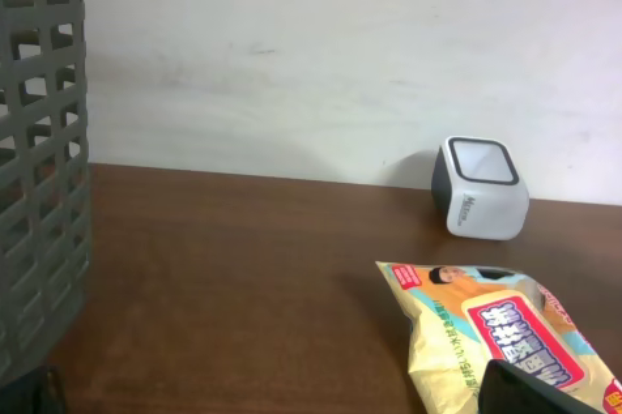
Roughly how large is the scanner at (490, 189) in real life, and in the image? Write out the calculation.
Physical span ≈ 11.7 cm
Endpoints: (431, 183), (528, 194)
Span in pixels = sqrt((528 - 431)^2 + (194 - 183)^2) = 98 px
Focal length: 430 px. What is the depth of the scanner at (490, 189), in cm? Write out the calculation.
Depth = focal length * physical span / span in pixels = 430 * 11.7 / 98 = 51.3 cm
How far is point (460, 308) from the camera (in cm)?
31.6
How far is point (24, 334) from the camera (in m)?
0.261
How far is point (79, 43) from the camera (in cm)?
26.9
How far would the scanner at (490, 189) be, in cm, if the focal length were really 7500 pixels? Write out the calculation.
Depth = focal length * physical span / span in pixels = 7500 * 11.7 / 98 = 895.4 cm
